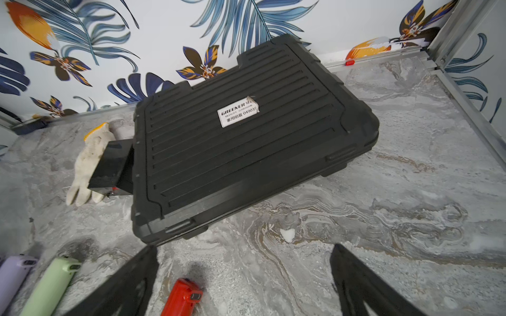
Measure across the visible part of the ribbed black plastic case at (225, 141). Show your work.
Physical size: about 42.2 cm
Endpoints: (122, 190), (345, 86)
Size in the image = sqrt((345 - 122)^2 + (190 - 86)^2) = 246 px
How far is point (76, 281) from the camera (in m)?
0.298
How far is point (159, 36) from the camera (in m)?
0.390
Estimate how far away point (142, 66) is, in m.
0.451
